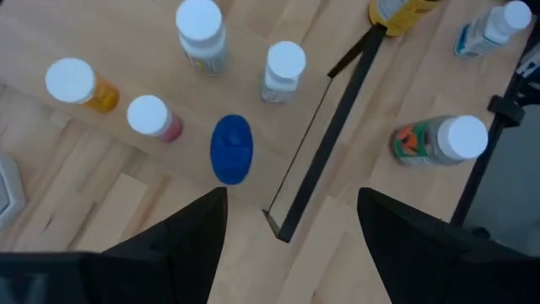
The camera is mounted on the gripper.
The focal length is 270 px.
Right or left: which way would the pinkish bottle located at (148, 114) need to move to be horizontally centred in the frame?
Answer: Right.
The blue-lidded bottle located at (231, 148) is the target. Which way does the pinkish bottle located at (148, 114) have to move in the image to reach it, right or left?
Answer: Right.
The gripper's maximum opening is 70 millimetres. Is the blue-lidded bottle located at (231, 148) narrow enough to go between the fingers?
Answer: Yes.
